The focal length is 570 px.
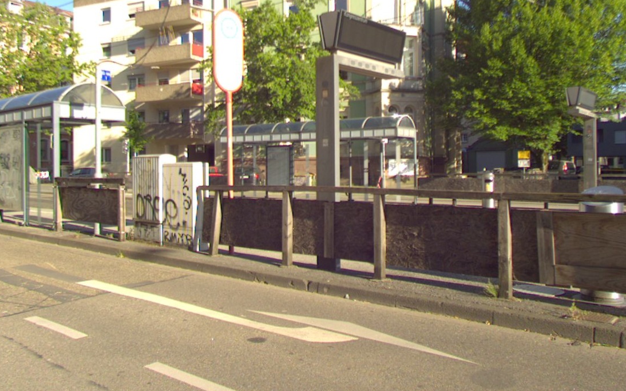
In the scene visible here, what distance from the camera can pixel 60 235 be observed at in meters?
11.0

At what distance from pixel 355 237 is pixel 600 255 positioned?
2.59 m

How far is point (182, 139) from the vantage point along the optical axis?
3993 cm

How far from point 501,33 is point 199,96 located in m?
21.0

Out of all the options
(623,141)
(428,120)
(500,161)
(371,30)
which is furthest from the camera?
(623,141)

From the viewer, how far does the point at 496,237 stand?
226 inches

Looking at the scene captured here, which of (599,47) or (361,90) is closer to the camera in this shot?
(599,47)

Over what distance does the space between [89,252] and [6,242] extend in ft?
8.54

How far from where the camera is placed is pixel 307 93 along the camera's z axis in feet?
98.1

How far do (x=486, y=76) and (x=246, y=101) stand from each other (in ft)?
44.6

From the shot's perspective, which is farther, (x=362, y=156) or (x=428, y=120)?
(x=428, y=120)

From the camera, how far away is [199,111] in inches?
1618

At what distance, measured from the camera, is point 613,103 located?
95.0 ft

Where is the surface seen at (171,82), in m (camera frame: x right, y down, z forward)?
(-10.64, -8.29, 42.00)

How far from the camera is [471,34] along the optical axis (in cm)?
3251

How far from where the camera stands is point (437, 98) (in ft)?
106

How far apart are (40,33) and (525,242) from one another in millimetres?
43915

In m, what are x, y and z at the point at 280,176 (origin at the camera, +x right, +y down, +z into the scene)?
(-1.35, -0.74, 23.07)

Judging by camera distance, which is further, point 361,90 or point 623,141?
point 623,141

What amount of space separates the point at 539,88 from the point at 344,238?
996 inches

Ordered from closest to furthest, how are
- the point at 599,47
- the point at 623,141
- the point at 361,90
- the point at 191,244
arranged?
the point at 191,244
the point at 599,47
the point at 361,90
the point at 623,141

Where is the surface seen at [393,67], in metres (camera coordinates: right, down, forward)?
(1.14, -1.78, 8.10)

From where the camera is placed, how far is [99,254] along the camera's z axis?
364 inches
